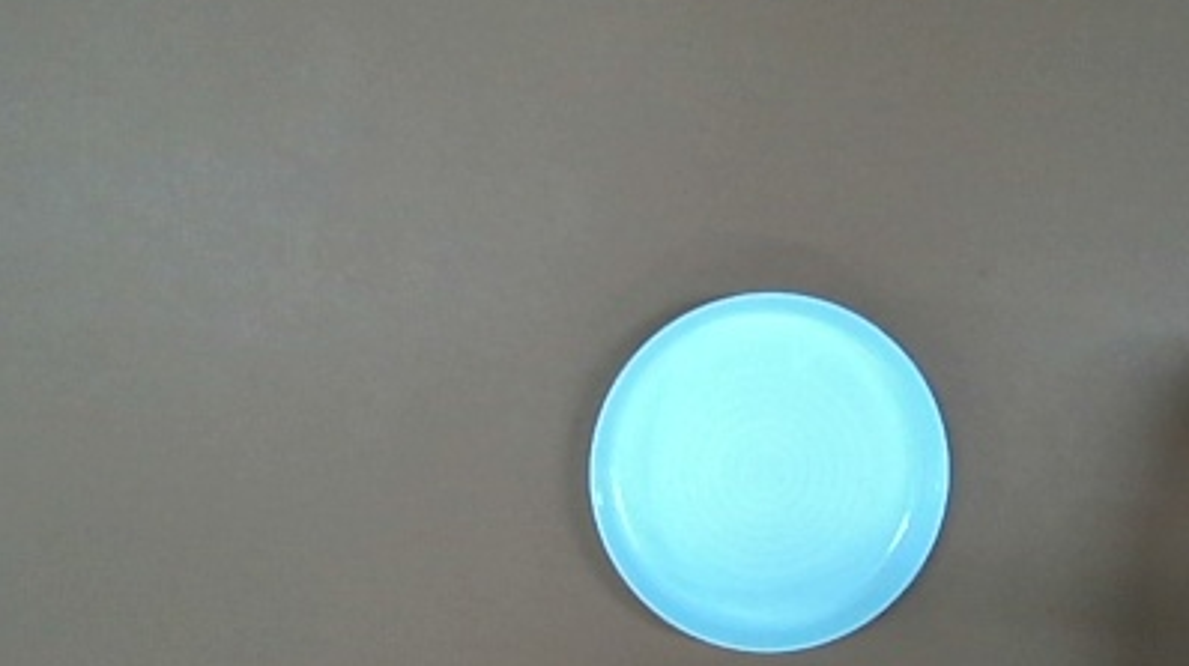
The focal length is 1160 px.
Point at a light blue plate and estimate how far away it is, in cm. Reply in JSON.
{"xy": [772, 446], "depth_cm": 60.6}
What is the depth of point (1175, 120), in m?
0.61
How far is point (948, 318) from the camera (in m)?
0.61
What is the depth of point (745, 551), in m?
0.61
